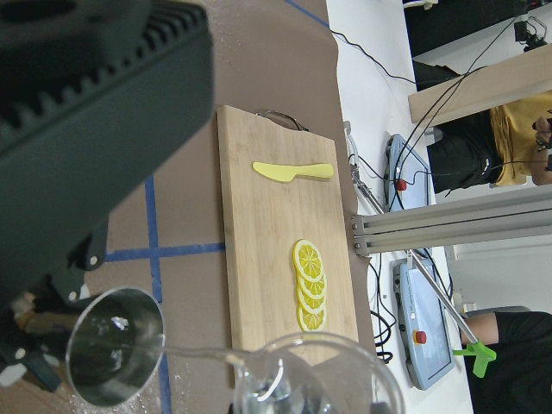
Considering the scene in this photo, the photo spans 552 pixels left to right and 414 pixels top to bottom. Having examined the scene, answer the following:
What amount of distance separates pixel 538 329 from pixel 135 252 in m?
1.347

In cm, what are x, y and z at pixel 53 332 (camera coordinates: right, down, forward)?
(-9.0, 5.1, 16.0)

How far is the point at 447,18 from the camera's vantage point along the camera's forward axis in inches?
90.80

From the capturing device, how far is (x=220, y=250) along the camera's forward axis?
45.8 centimetres

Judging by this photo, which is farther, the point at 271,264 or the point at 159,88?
the point at 271,264

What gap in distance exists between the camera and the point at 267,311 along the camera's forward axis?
474mm

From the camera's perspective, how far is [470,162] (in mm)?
1427

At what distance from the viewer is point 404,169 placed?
1073 mm

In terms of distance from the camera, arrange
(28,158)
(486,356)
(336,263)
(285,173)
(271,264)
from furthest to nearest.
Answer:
1. (486,356)
2. (336,263)
3. (285,173)
4. (271,264)
5. (28,158)

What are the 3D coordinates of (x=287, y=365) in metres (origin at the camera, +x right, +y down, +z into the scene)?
(0.004, 0.064, 0.161)

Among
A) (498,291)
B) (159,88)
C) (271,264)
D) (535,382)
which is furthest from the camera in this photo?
(498,291)

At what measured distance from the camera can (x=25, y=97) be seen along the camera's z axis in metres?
0.068

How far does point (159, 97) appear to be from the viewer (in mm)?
88

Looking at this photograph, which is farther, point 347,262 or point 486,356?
point 486,356

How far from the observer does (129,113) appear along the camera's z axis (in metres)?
0.081

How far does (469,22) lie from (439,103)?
54.52 inches

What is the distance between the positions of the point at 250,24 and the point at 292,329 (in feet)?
1.400

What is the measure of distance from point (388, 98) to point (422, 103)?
152 millimetres

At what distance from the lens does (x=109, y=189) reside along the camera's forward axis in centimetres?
8.4

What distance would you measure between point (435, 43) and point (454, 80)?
1376mm

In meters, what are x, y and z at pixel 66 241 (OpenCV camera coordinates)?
(-0.041, 0.007, 0.077)

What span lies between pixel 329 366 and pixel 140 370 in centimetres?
8.7

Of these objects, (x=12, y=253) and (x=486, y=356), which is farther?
(x=486, y=356)
